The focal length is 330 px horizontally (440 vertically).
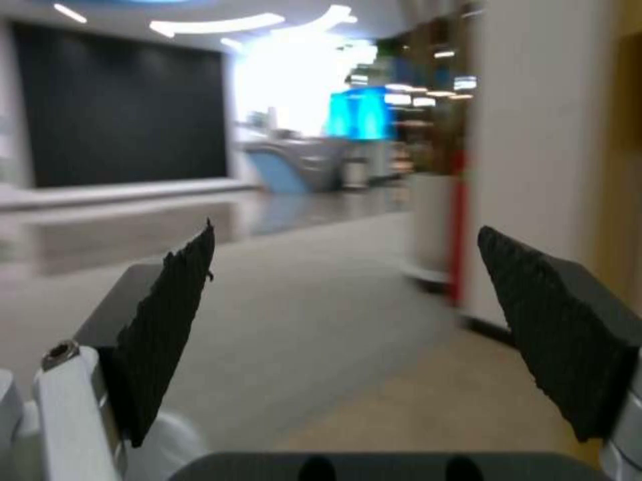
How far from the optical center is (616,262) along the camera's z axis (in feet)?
2.15
